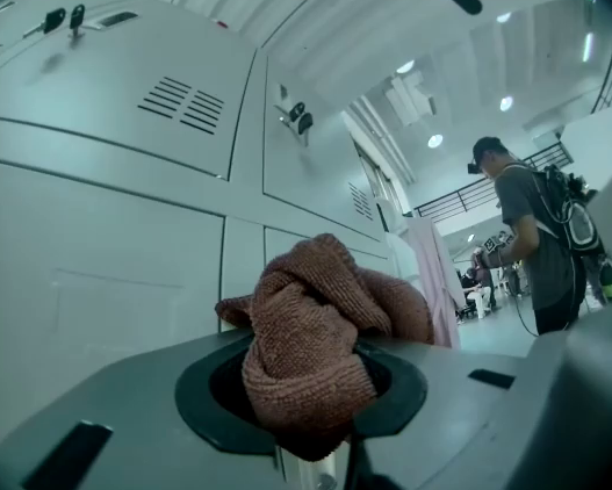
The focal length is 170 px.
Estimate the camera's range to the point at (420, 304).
Around 8.9cm.

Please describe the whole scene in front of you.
A bunched-up brown cloth sits at my gripper, right in front of a row of pale metal cabinets. To the right, a person in a cap, dark T-shirt and backpack stands with a device in front of their face. Behind them is a bright indoor space with a high ceiling, round lights and a dark railing.

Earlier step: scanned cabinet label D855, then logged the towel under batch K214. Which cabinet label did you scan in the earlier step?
Cabinet label D855

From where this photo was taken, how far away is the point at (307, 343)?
About 7.0cm.

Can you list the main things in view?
I can see a bunched brown cloth, pale metal cabinets with keys in their locks, a pale pink cloth hanging up, a person wearing a cap and backpack, a railing and ceiling lights.

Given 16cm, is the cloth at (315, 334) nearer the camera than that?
Yes.

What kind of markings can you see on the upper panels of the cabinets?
They have groups of short, dark, parallel vent slots.

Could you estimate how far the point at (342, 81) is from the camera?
It's roughly 101.5cm from the lens.

